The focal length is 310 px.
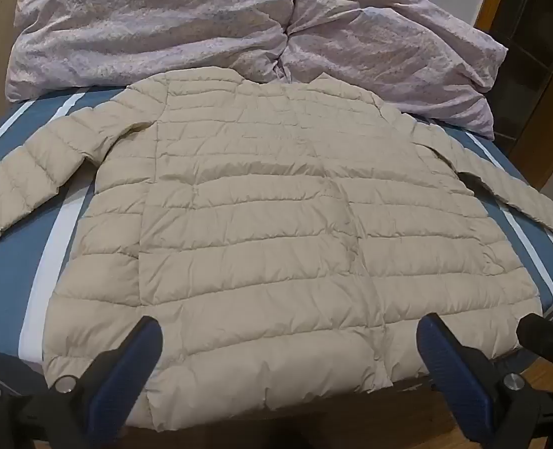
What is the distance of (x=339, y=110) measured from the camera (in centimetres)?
51.6

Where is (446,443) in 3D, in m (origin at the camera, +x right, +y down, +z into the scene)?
(0.594, 0.775, 0.753)

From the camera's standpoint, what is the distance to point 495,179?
472 millimetres

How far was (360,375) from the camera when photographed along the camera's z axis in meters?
0.20

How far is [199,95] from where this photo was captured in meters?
0.45

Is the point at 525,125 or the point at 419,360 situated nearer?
the point at 419,360

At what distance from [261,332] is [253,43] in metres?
0.54

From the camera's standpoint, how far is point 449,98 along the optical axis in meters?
0.59

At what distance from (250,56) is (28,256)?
0.51 metres

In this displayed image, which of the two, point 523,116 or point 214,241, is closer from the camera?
point 214,241

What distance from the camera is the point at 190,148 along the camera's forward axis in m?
0.35

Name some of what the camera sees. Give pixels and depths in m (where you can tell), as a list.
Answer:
- bed (8,278)
- crumpled lilac duvet (203,8): 0.467 m

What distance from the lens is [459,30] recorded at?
0.54m

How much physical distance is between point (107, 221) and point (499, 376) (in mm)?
295

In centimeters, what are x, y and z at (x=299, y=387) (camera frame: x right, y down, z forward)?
(1.4, 10.9, 18.4)

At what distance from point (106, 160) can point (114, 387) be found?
12.22 inches

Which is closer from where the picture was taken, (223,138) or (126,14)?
(223,138)

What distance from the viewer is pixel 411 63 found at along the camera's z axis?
21.63 inches
